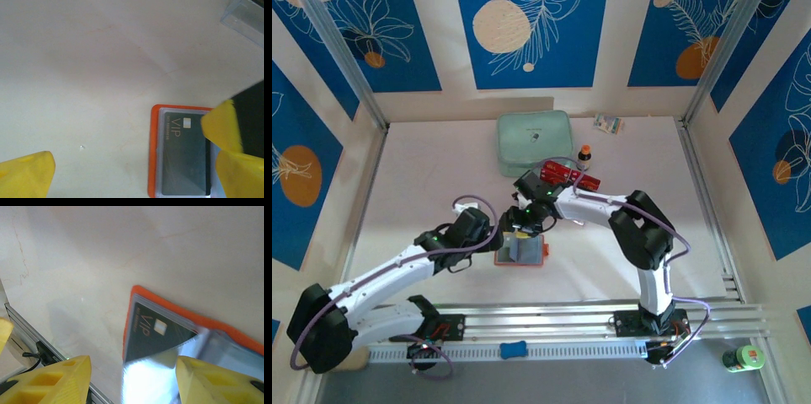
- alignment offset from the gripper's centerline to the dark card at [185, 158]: 0.057 m right / 0.064 m down.
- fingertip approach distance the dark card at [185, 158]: 0.062 m.
